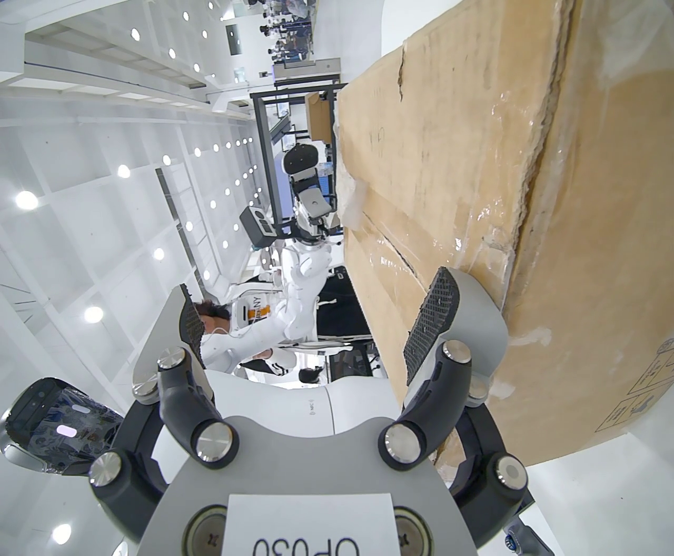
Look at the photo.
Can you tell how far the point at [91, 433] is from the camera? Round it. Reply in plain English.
The distance from the camera to the point at [91, 433] is 48 centimetres.
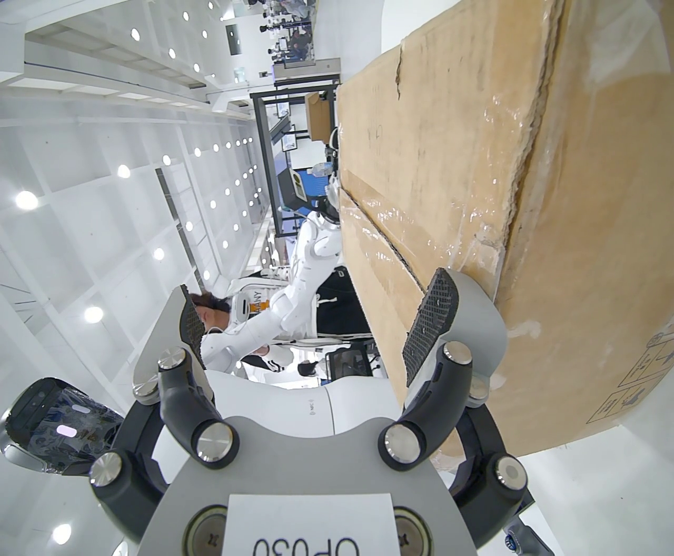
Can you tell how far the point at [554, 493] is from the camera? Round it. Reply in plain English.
The distance from the camera to the point at [554, 493] is 21 centimetres.
